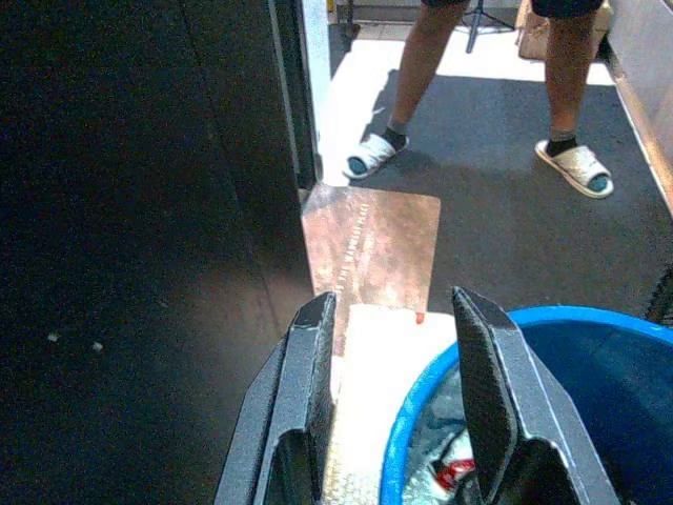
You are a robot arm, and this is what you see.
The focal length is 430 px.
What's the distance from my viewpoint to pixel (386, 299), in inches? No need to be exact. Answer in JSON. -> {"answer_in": 39}
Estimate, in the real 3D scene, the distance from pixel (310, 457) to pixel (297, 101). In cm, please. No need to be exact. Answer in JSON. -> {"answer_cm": 108}
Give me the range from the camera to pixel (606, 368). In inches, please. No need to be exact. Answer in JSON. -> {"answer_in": 15}
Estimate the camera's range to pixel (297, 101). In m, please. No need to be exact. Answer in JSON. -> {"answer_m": 1.06}
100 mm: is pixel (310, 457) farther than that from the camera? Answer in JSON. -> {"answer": false}
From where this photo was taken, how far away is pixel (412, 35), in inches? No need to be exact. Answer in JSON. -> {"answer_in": 43}
